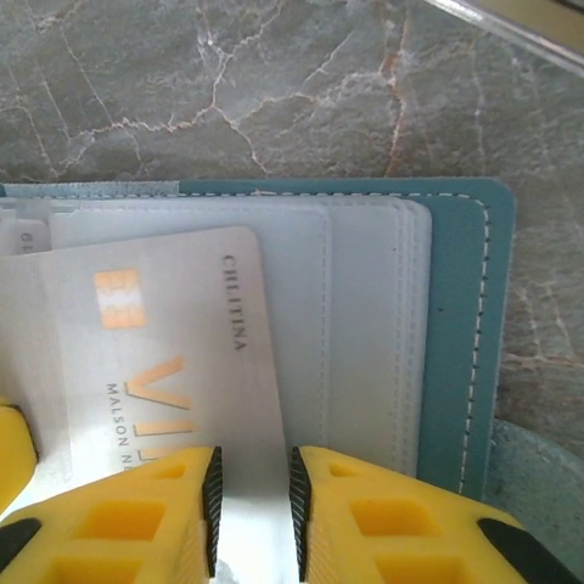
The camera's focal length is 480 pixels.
| jaw tip to the white credit card at (164, 353) distance | 1 inch |
